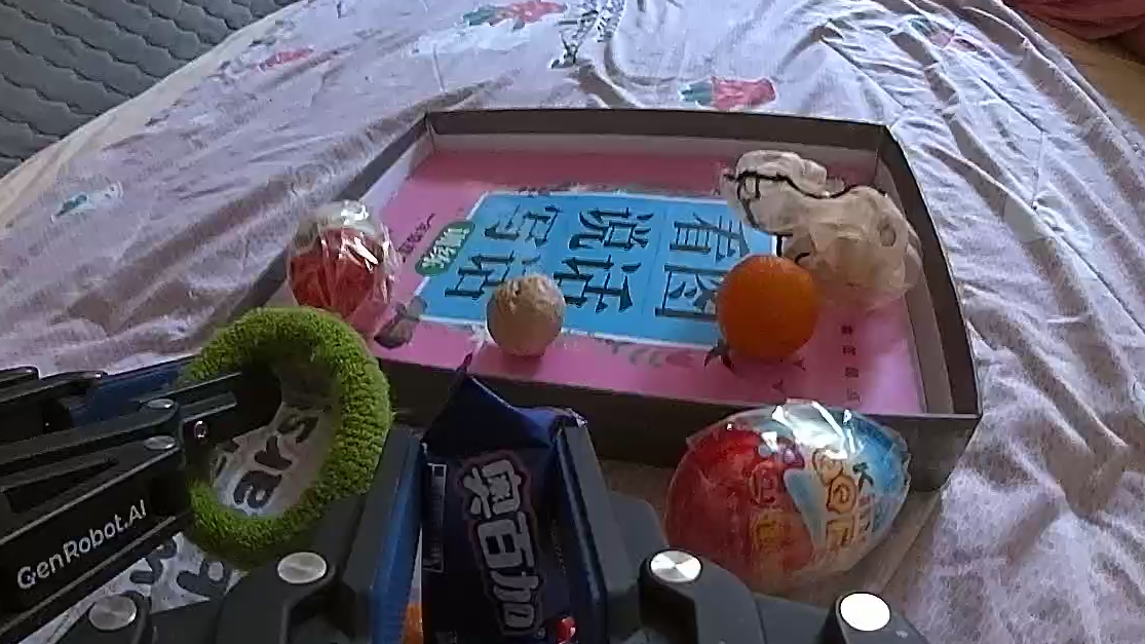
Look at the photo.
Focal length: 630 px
**Question:** If the blue snack packet @ (494, 583) got shoved away from the orange @ (767, 305), would it move to the right from the camera's view?
**Answer:** no

**Question:** Someone behind the camera has a finger on the blue snack packet @ (494, 583). Should I tell them to slide it left or right to reach the orange @ (767, 305)?
**Answer:** right

**Question:** If the blue snack packet @ (494, 583) were picked up and set down right beside the orange @ (767, 305), would it have moved mostly away from the camera or toward the camera?
**Answer:** away from the camera

